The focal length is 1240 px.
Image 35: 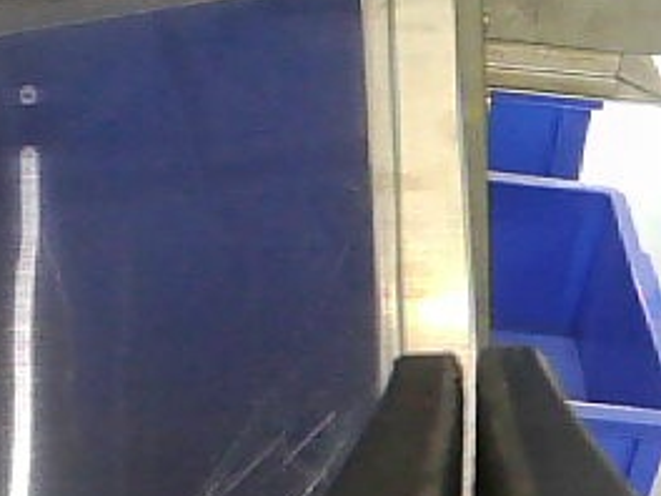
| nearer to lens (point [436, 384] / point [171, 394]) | point [436, 384] |
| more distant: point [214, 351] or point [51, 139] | point [51, 139] |
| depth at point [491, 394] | 4.2 inches |
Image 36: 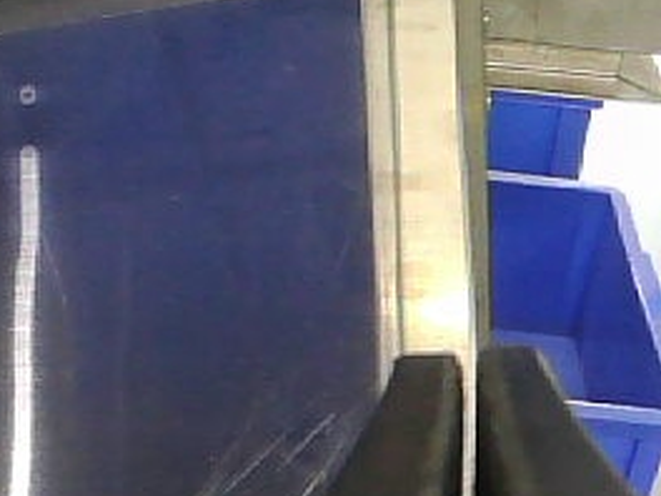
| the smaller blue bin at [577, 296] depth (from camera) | 48.7 inches |
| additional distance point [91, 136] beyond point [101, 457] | 6.3 inches |
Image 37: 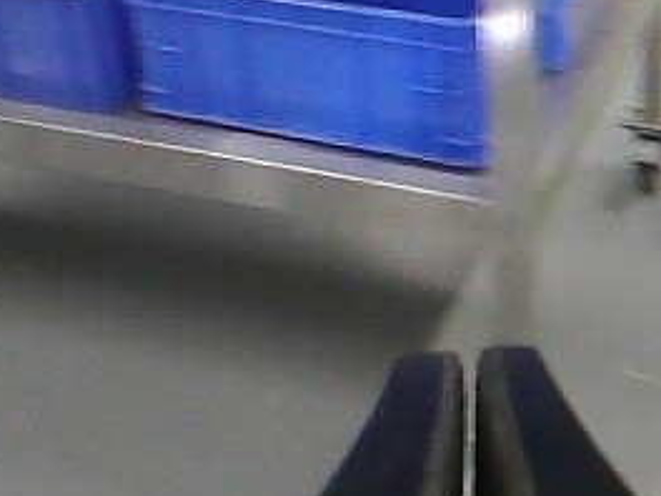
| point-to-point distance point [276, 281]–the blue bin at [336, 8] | 25.3 inches |
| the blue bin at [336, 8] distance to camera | 48.0 inches |
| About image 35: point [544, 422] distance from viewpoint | 4.0 inches |
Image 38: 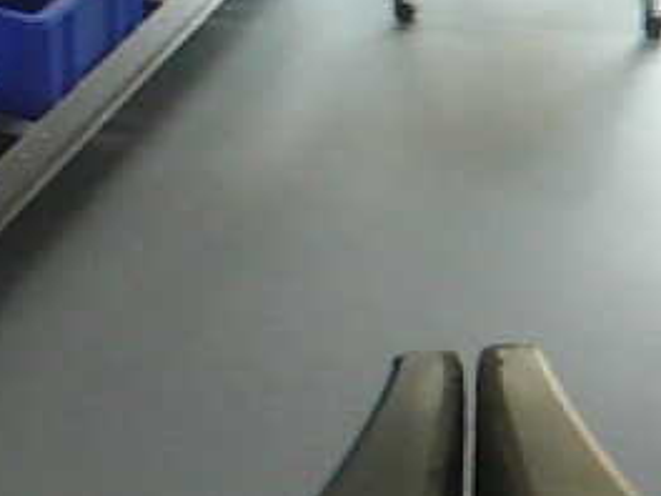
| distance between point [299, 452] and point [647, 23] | 51.1 inches |
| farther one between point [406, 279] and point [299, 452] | point [406, 279] |
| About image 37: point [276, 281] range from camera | 70.5 inches |
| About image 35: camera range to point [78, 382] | 14.8 inches |
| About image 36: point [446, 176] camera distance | 18.2 inches |
